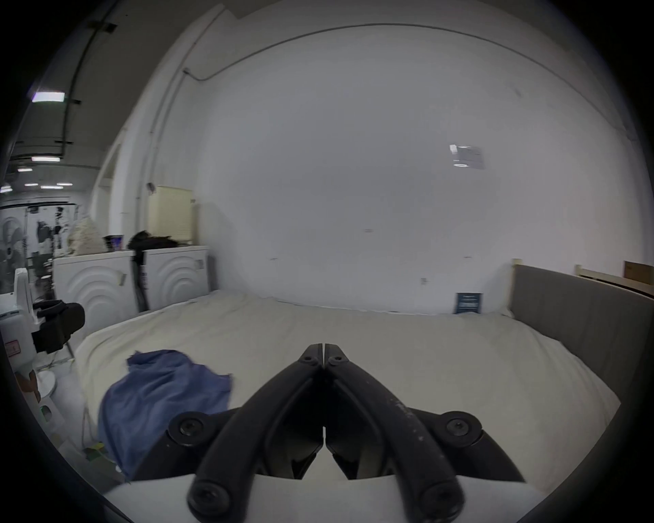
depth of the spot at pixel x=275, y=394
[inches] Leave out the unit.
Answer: 2.4
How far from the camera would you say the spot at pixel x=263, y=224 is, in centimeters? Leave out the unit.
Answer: 132.5
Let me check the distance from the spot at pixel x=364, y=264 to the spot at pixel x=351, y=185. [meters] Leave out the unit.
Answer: 0.488
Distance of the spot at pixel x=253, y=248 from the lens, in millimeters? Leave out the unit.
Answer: 1369
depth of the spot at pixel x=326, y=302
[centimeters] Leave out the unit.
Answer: 122.8
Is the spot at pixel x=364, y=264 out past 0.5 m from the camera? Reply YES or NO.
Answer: YES
